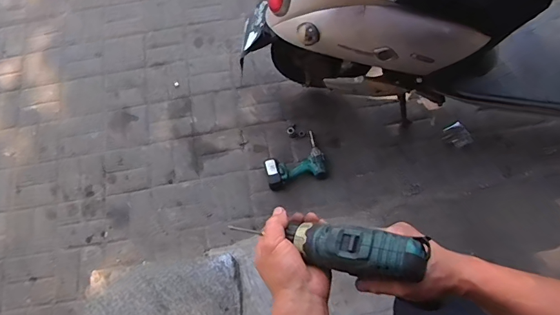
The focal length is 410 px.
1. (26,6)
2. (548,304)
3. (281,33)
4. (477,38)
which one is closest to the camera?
(548,304)

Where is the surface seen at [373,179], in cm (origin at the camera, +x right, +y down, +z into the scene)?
(36.2, 8.3, 158.8)

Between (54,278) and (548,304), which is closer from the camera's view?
(548,304)

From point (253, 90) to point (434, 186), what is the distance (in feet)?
2.777

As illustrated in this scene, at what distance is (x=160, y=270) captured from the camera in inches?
56.48

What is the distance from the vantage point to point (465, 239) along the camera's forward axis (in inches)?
57.16

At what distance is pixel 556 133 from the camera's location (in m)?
1.492

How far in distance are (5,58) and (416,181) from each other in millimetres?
1924

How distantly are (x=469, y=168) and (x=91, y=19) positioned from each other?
1814 mm

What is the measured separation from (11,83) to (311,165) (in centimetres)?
140.8

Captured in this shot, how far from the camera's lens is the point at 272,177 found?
1551mm

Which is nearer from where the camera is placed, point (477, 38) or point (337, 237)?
point (337, 237)

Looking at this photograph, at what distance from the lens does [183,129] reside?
1725 mm

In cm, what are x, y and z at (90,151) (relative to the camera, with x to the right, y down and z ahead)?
(-78.6, -2.5, 171.0)

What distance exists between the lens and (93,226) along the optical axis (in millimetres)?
1595

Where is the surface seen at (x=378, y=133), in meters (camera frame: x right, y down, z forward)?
(0.406, -0.097, 1.697)

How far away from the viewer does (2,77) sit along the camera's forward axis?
6.121 ft

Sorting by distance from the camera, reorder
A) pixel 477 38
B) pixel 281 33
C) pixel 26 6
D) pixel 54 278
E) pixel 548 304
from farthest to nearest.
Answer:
pixel 26 6
pixel 54 278
pixel 281 33
pixel 477 38
pixel 548 304

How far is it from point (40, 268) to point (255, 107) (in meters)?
1.028

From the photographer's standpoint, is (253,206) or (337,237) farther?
(253,206)

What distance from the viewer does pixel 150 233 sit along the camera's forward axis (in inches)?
62.13

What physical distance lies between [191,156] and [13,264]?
0.768 meters

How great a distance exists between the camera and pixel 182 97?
177.7cm
